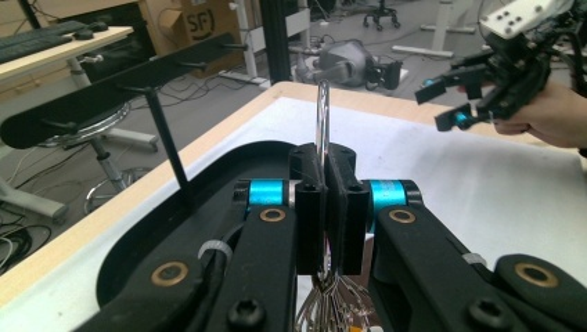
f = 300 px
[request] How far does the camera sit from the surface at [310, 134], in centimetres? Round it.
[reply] about 51 centimetres
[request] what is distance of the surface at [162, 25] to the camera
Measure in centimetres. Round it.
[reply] about 232 centimetres
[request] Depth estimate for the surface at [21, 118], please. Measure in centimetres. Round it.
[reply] about 21 centimetres
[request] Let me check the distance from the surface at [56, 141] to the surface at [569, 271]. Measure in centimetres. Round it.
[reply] about 119 centimetres
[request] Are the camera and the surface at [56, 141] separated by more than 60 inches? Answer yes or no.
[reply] no
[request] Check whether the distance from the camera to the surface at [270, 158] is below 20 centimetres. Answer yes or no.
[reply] no
